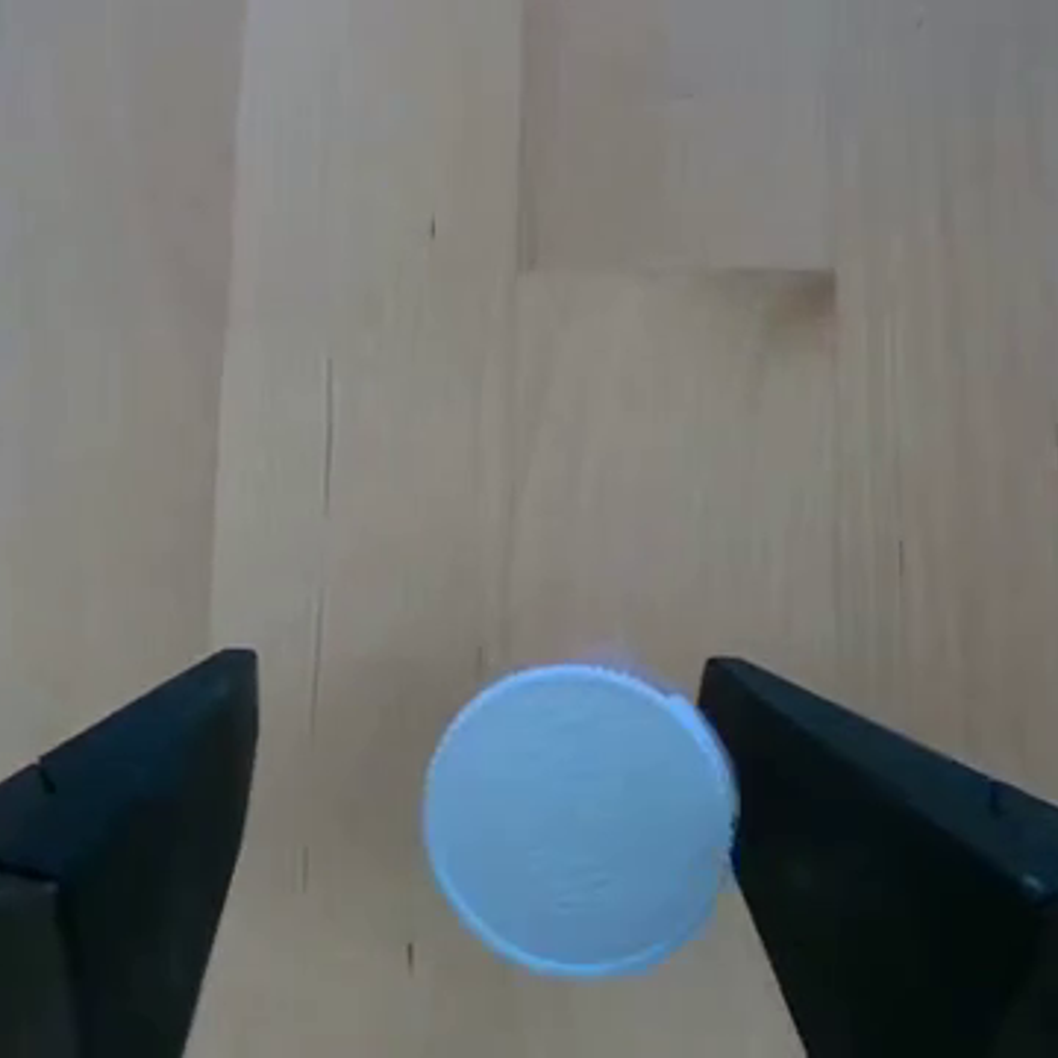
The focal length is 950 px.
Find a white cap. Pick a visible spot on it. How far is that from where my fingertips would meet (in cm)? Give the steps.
Where the fingertips would meet: pixel (484, 704), depth ≈ 11.0 cm
White cap: pixel (580, 777), depth ≈ 8.2 cm
Forward = object depth - fingertip depth = 8.2 - 11.0 = -2.8 cm
Right of the fingertips ≈ 0.6 cm
Down from the fingertips ≈ 0.2 cm
Straight-line distance = sqrt(forward^2 + right^2 + down^2) = sqrt((-2.8)^2 + 0.6^2 + 0.2^2) = 2.9 cm
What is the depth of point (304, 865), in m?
0.144
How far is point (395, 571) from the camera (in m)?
0.147
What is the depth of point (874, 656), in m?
0.135
